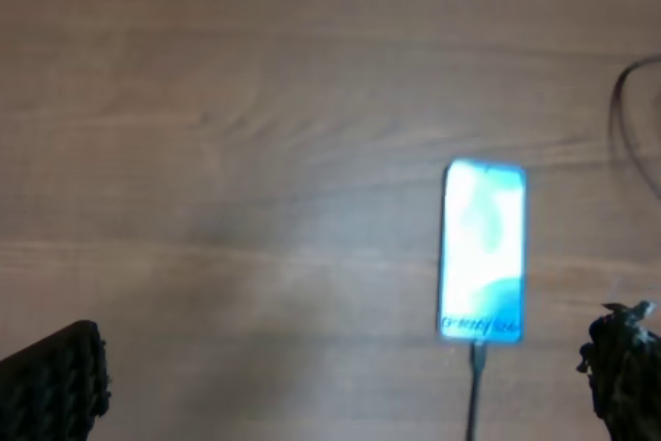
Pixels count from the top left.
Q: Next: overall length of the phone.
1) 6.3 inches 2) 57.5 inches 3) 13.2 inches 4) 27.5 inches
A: 1)
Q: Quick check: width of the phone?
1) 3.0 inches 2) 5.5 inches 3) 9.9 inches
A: 1)
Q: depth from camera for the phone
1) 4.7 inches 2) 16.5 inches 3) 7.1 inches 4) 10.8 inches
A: 2)
